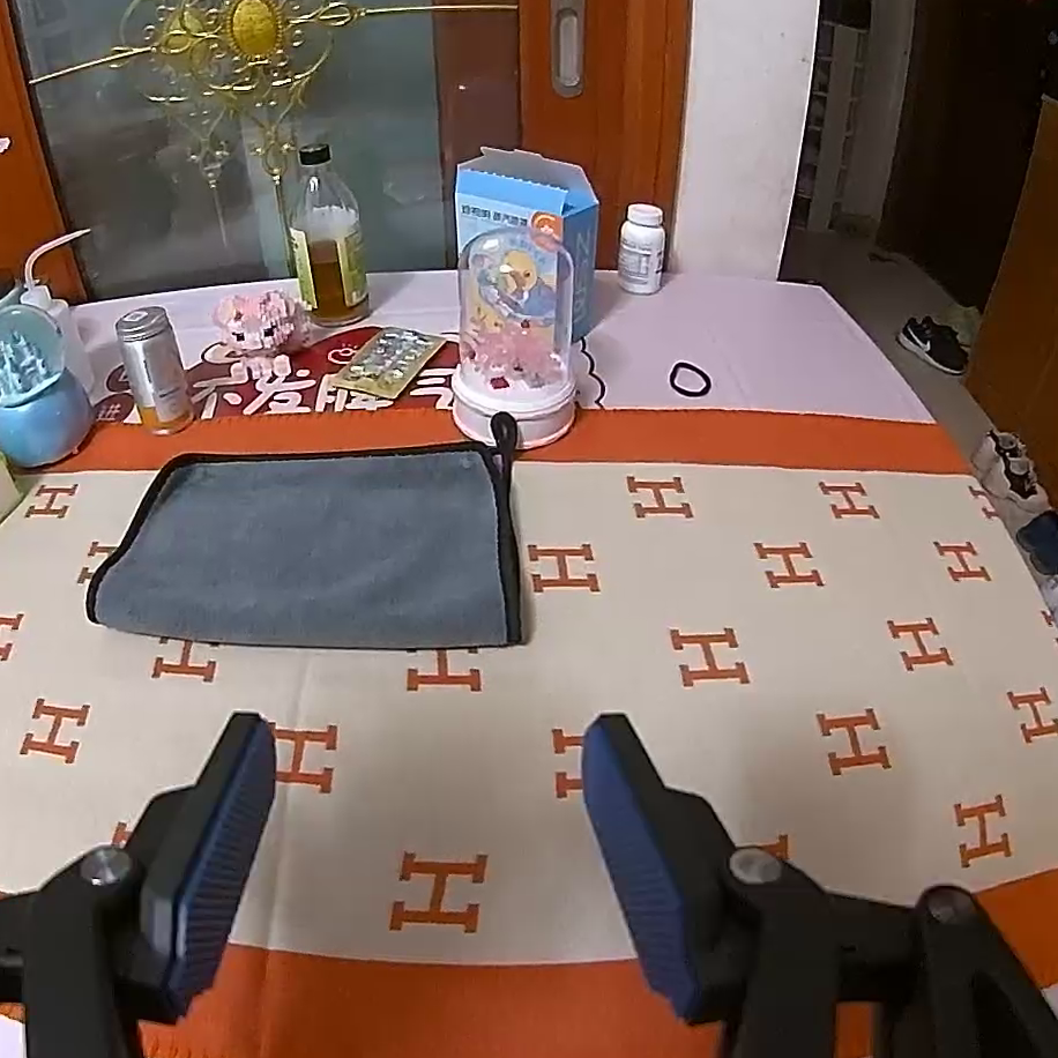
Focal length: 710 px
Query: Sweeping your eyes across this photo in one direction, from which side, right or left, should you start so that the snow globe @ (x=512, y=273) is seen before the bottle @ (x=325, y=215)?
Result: Right.
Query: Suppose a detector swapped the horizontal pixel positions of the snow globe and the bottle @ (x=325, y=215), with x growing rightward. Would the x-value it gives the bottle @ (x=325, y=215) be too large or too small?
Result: Too large.
